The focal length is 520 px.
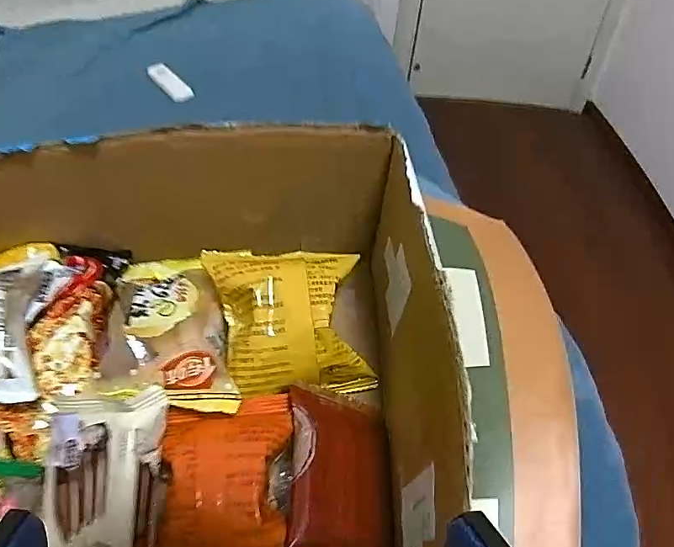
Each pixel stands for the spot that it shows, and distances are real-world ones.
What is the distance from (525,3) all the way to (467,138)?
569mm

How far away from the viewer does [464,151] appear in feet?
5.684

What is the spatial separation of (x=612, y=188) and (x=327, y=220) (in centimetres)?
182.4

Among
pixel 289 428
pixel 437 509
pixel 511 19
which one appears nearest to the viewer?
pixel 437 509

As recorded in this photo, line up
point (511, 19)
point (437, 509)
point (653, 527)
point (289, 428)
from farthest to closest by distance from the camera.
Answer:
point (511, 19), point (653, 527), point (289, 428), point (437, 509)

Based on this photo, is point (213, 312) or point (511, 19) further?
point (511, 19)

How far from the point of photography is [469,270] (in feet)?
1.077

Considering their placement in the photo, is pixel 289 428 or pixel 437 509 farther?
pixel 289 428

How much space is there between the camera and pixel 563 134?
75.27 inches

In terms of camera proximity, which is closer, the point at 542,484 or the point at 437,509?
the point at 437,509

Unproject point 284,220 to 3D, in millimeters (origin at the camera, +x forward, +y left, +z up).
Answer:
(304, 30, 31)

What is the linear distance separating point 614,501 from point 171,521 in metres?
0.234

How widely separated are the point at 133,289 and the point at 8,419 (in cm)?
9.6

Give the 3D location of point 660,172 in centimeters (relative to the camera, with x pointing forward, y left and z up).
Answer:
(165.7, -122.2, 42.7)

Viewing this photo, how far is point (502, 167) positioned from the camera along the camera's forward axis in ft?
5.609

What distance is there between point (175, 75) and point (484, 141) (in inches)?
44.71

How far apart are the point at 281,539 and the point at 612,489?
0.186 m

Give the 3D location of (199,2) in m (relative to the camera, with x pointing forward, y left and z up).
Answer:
(1.261, 0.335, 0.762)

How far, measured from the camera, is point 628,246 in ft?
5.189

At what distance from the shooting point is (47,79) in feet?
3.379

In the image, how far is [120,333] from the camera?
23.9 cm

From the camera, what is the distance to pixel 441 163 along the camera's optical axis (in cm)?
94.7

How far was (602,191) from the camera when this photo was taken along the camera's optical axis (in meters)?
1.735
